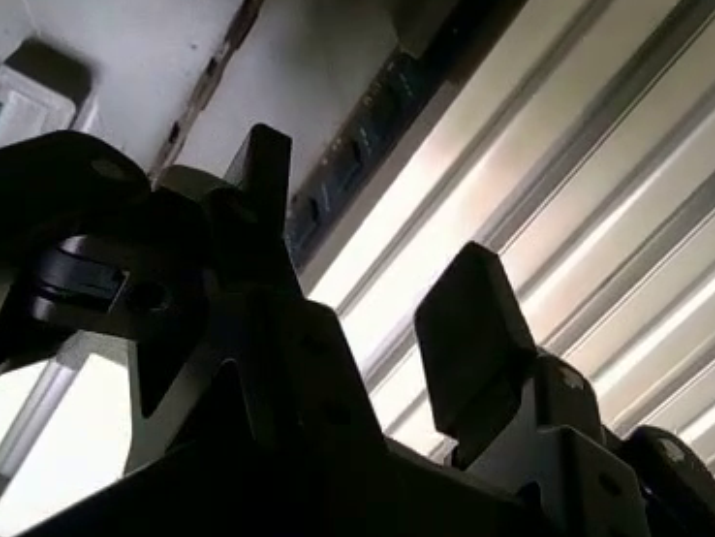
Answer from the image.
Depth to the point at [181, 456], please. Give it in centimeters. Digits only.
7.8
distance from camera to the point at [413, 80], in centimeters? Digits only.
15.5
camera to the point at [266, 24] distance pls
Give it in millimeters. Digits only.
165
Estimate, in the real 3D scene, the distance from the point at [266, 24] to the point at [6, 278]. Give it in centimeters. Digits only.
9.6
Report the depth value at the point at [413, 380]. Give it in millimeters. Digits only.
233
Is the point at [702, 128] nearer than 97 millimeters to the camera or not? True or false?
False.
